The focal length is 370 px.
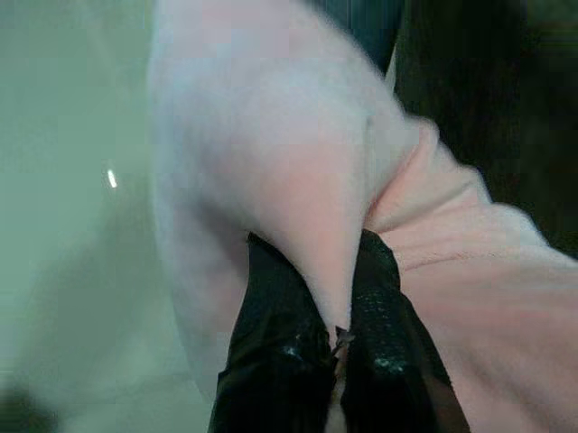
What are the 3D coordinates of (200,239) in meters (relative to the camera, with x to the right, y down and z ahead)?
(-0.028, 0.008, 0.115)

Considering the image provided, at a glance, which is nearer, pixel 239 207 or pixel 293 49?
pixel 239 207

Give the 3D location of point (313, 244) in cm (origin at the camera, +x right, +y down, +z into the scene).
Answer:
(0.4, 0.5, 6.3)

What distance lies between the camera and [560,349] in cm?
7.5

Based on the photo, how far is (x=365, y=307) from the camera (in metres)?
0.062

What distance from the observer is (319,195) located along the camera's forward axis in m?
0.064

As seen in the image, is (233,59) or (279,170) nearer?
(279,170)

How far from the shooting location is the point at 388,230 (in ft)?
0.396

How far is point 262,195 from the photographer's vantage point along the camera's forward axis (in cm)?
7.1

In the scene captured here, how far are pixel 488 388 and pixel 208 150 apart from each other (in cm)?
8.2

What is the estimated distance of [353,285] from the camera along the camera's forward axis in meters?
0.064

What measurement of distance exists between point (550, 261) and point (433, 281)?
1.26 inches

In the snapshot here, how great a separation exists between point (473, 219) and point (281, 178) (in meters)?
0.083

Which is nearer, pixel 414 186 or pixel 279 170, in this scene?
pixel 279 170

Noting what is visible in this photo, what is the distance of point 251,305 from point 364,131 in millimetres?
41

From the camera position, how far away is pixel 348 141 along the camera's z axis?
0.069 m

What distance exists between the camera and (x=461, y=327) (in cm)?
9.4

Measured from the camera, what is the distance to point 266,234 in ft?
0.233

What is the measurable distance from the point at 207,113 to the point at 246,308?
5.6 cm

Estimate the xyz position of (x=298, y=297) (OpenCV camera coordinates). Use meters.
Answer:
(0.001, 0.014, 0.062)

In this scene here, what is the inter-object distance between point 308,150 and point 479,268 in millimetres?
76
